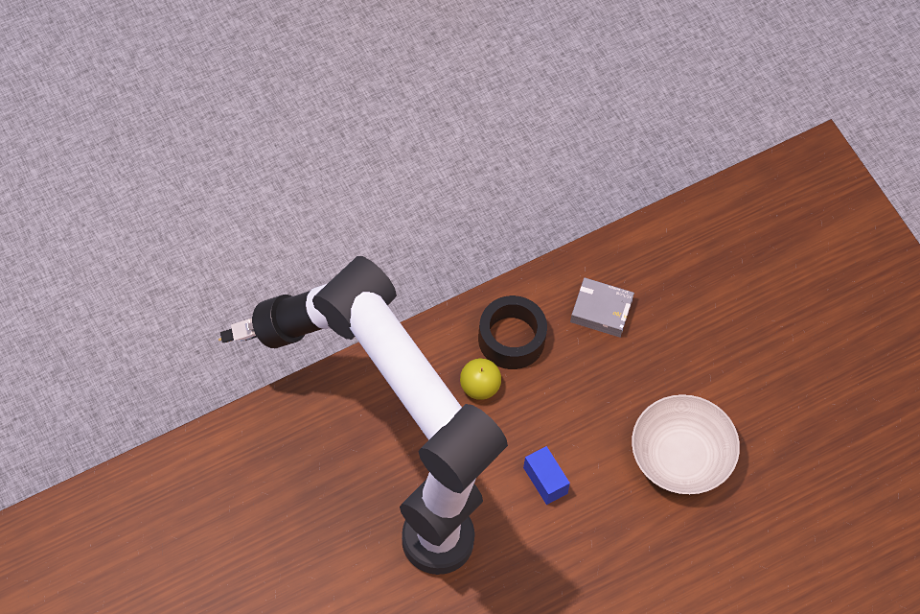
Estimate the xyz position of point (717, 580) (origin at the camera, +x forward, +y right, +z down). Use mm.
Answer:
(3696, 393, 418)

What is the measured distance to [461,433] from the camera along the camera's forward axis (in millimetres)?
3303

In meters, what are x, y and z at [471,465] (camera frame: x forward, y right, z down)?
(3.299, 0.016, 0.216)

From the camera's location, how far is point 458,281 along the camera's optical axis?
493.1 centimetres

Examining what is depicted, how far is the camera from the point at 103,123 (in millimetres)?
5062

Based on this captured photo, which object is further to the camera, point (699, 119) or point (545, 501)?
point (699, 119)

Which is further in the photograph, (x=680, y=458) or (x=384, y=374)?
(x=680, y=458)

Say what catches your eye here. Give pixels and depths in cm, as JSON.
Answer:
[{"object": "box", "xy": [602, 307], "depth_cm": 386.6}]

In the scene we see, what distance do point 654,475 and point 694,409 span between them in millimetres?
129

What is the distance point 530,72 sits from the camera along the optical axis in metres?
5.164

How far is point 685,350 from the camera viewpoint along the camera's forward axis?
386.9cm

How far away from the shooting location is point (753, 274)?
393.7 cm

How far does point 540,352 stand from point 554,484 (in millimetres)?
243

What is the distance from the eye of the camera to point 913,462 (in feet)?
12.462

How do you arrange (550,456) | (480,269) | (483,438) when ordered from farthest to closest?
1. (480,269)
2. (550,456)
3. (483,438)

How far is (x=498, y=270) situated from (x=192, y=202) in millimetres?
648

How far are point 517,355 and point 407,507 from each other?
14.89 inches

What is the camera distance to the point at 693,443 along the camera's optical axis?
12.442 feet
